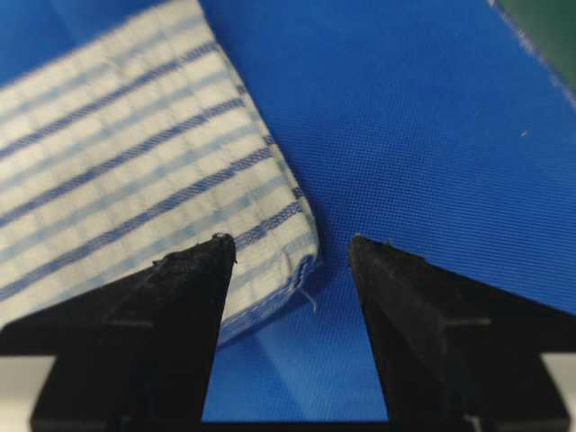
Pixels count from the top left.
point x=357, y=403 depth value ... 221mm
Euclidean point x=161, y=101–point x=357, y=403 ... 149mm
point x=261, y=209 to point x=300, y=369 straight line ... 65mm
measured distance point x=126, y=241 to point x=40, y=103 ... 74mm
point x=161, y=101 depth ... 252mm
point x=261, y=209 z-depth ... 238mm
